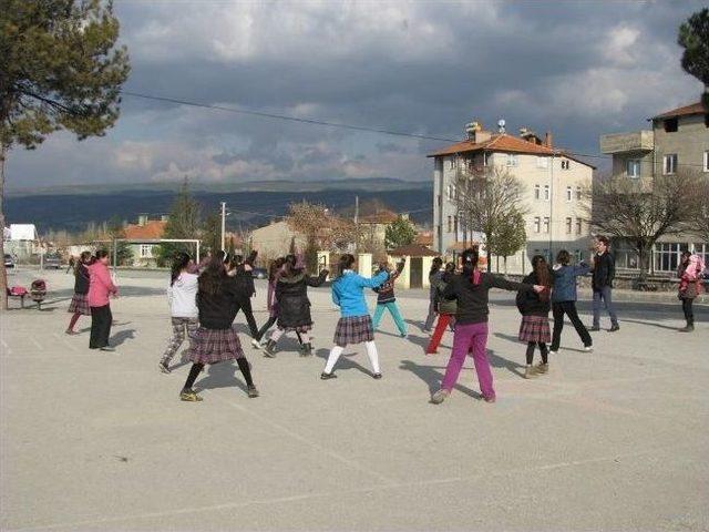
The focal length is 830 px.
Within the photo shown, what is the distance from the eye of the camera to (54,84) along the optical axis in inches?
837

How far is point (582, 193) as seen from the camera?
54.9 m

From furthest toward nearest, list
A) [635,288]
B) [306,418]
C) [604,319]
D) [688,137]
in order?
[688,137] → [635,288] → [604,319] → [306,418]

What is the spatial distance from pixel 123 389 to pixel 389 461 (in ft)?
14.7

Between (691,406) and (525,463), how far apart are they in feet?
11.0

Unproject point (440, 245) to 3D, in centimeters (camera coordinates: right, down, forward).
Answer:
(823, -196, 7944)

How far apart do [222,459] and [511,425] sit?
2.83 m

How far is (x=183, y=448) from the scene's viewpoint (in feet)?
22.4

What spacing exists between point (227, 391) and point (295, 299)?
306 cm

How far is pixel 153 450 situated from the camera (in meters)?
6.74

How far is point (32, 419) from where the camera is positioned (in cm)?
795

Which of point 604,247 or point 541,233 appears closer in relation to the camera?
point 604,247

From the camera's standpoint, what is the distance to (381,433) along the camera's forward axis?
739 centimetres

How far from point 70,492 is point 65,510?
1.26 feet

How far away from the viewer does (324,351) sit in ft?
44.5

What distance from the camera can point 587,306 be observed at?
26.1 meters

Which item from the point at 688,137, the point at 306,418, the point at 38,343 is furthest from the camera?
the point at 688,137

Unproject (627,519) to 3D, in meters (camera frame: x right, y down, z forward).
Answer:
(1.67, 1.55, 5.07)

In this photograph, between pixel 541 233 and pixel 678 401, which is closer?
pixel 678 401

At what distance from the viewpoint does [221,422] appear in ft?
25.8

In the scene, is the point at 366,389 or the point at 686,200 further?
the point at 686,200

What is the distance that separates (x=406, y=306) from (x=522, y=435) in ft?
61.8

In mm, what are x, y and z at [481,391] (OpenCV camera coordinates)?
(1422, 1410, 9297)
